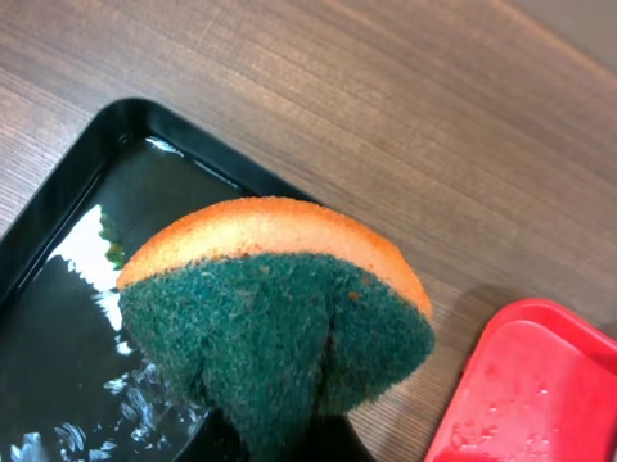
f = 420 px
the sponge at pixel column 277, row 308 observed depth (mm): 66
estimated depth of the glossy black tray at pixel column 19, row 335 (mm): 220
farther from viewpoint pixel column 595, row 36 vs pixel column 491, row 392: pixel column 595, row 36
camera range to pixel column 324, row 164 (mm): 289
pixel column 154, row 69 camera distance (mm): 271
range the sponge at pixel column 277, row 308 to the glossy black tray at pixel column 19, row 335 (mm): 225
